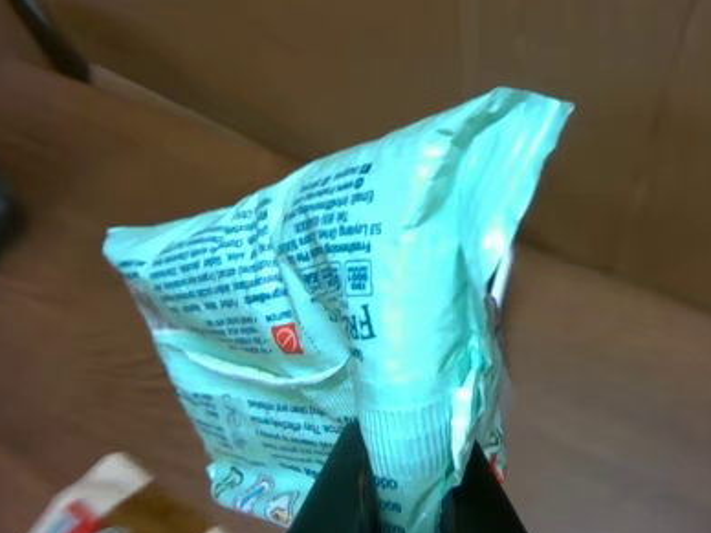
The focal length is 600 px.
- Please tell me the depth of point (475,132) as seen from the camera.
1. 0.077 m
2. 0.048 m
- 1
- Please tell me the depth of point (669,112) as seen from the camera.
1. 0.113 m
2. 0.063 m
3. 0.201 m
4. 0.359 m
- 4
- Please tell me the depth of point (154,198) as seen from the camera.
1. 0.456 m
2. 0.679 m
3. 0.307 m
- 2
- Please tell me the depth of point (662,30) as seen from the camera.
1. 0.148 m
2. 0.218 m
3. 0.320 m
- 3
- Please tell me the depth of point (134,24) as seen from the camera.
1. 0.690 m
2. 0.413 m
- 1
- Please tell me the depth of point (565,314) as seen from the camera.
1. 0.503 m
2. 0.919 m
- 1
